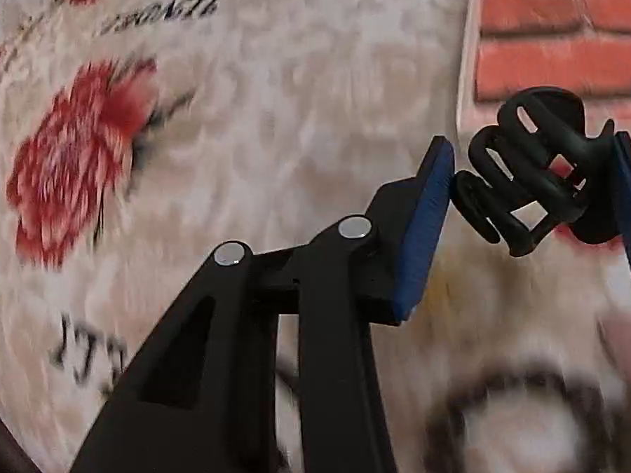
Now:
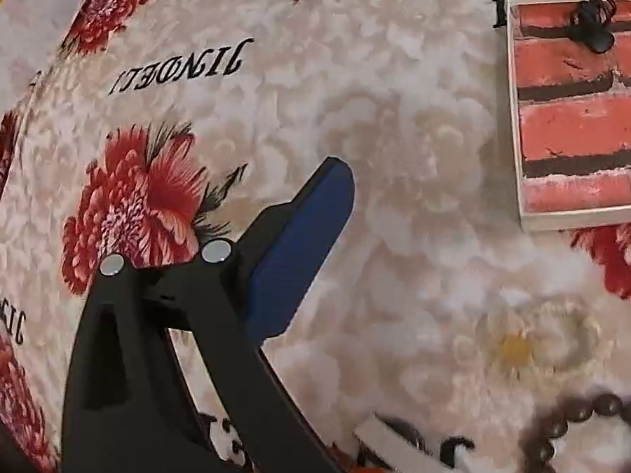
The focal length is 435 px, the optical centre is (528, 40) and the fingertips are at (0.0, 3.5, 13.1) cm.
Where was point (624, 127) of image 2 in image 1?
[591, 70]
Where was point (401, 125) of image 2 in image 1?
[356, 56]
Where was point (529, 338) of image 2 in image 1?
[447, 283]
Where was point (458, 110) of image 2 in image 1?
[416, 46]
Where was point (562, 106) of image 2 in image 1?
[526, 47]
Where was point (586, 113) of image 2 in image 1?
[551, 55]
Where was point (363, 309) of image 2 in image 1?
[273, 224]
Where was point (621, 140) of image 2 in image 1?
[587, 82]
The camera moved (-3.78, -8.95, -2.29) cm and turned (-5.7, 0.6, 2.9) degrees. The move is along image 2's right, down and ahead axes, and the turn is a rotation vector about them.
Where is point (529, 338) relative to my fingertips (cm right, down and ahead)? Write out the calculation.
Match in image 1: (447, 283)
Lens distortion: too large to triangulate
Depth: about 24.4 cm
Right of the camera: about 0.0 cm
Down from the camera: about 20.3 cm
From the fingertips = (right, down, depth) - fingertips = (0.0, 20.3, 24.4) - (0.0, 3.5, 13.1) = (0.0, 16.8, 11.3) cm
Between the fingers? no
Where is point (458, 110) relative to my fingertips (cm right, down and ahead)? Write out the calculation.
Match in image 1: (416, 46)
Lens distortion: small
Corrected for the turn = (416, 46) rotated by (5.7, -0.6, -2.9) degrees = (410, 8)
Parallax in y = 8 - 110 = -102 px
Pixels from centre = 8 - 40 = -32 px
Depth = (focal length * move down - pixels from centre * move ahead) / parallax = (435 * (-8.95) - (-32) * (-2.29)) / (-102) = (-3893.25 - 73.28) / (-102) = -3966.53 / (-102) = 38.9 cm
Right of the camera: about -6.3 cm
Down from the camera: about 6.4 cm
From the fingertips = (right, down, depth) - fingertips = (-6.3, 6.4, 38.9) - (0.0, 3.5, 13.1) = (-6.3, 2.9, 25.8) cm
Between the fingers? no
